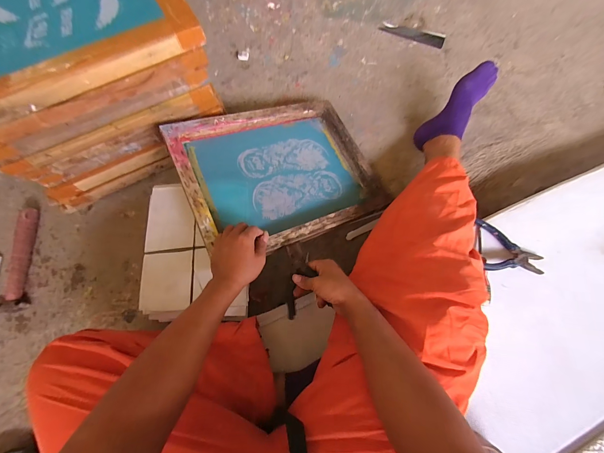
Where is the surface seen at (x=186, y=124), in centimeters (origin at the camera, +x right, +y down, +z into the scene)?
(-26.1, -23.0, 61.1)

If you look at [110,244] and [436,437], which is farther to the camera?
[110,244]

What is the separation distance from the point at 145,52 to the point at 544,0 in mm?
1150

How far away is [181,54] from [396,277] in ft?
1.932

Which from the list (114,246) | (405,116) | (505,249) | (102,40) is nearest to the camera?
(102,40)

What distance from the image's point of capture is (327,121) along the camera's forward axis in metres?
0.769

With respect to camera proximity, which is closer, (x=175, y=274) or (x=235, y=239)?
(x=235, y=239)

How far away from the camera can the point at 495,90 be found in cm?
78.5

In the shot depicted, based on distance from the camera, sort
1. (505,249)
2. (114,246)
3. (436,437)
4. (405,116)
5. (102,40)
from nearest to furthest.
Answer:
(436,437) < (102,40) < (505,249) < (114,246) < (405,116)

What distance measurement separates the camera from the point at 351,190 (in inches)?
28.09

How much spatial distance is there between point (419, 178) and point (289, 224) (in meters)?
0.325

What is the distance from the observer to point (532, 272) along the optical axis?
575mm

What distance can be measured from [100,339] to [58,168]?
40.3 cm

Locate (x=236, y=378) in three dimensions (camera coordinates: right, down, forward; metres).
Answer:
(-0.120, 0.280, 0.498)

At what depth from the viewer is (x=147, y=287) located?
549 mm

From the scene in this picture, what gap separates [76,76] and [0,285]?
57.2 cm

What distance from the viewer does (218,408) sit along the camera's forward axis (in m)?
0.460

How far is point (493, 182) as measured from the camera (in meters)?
0.722

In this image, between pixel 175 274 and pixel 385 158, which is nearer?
pixel 175 274

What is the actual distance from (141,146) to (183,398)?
57.8 centimetres

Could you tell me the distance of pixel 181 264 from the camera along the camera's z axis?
560mm

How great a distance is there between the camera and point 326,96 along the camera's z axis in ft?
2.644

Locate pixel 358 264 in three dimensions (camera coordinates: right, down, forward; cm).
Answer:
(12.0, 8.2, 57.7)
